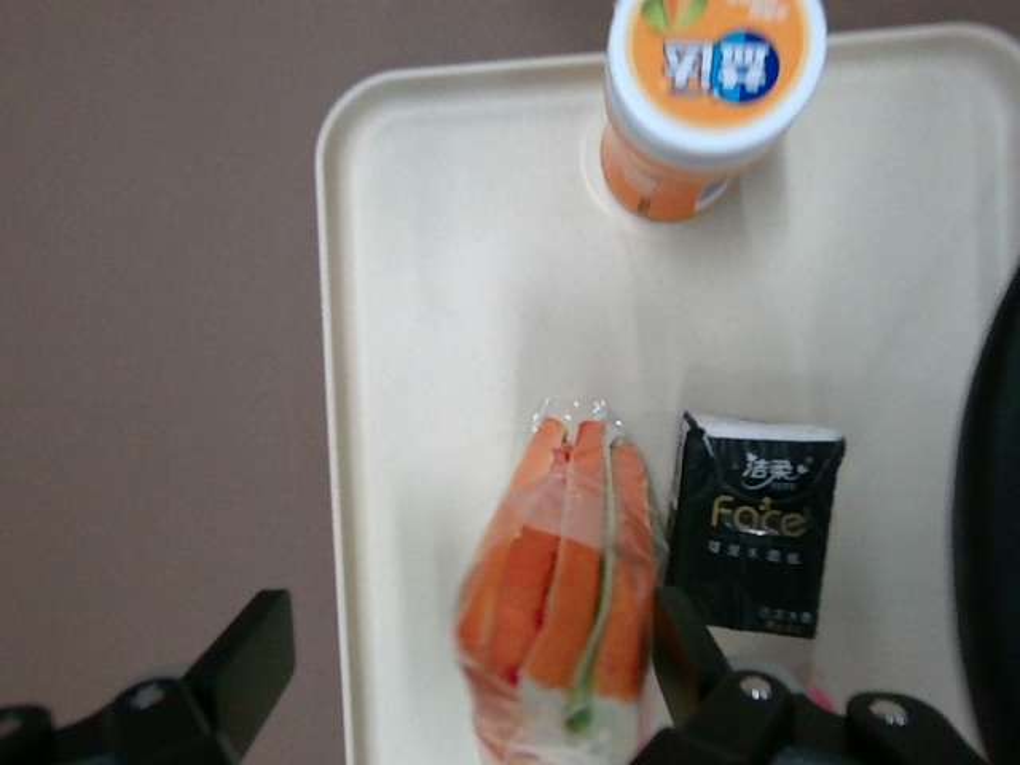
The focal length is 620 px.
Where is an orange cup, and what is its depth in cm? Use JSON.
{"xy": [697, 94], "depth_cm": 15.3}
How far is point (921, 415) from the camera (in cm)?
23.0
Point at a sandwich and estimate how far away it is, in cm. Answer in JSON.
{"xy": [561, 600], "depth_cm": 14.7}
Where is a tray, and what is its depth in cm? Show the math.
Pixel: (431, 321)
Endpoints: (328, 404), (968, 388)
Apparent span = sqrt((968 - 328)^2 + (404 - 388)^2) = 640 px
Physical span ≈ 24.4 cm
Distance = focal length * physical span / apparent span = 620 * 24.4 / 640 = 23.6 cm
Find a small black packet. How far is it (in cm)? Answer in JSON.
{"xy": [753, 521], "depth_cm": 20.7}
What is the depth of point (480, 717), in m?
0.148
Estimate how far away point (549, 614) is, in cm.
14.6
